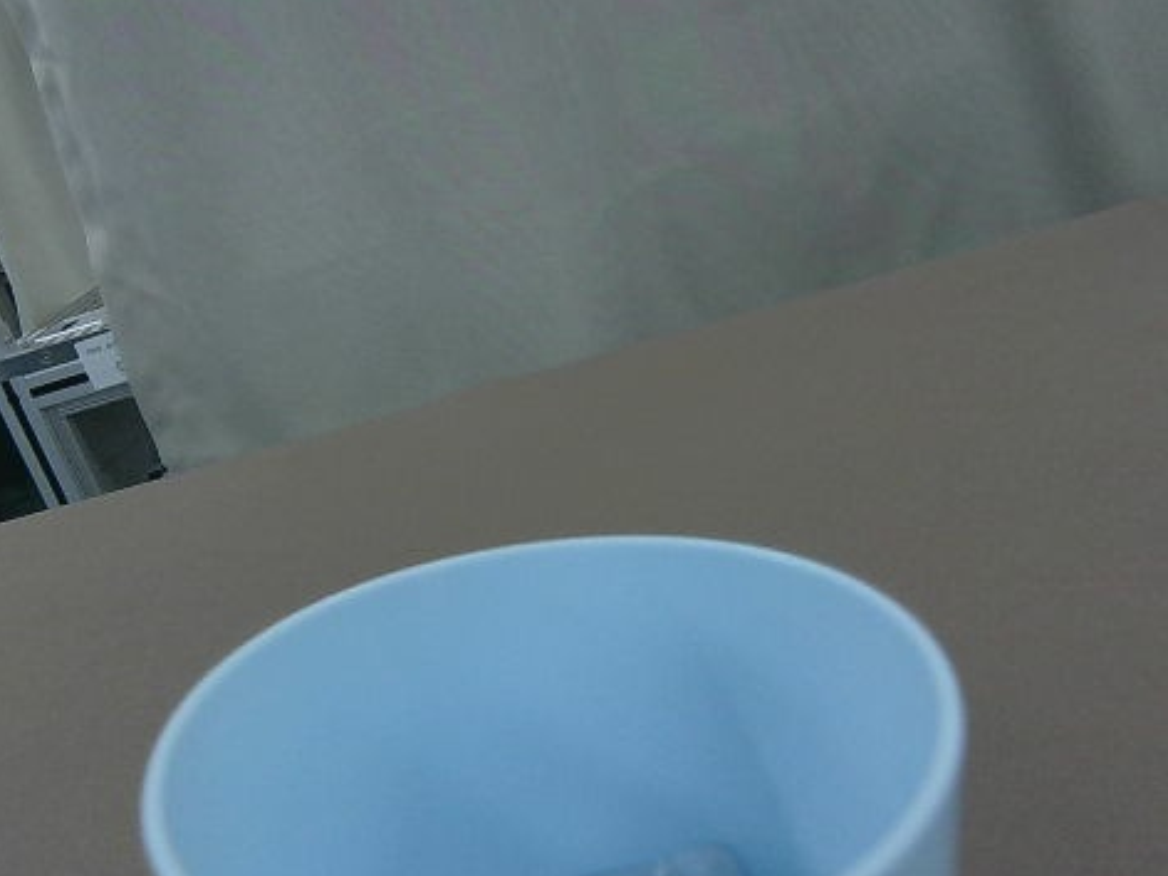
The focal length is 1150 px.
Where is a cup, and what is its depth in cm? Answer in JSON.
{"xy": [392, 798], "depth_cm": 17.3}
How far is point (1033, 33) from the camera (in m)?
0.942
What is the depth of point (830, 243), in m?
1.010
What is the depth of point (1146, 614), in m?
0.224
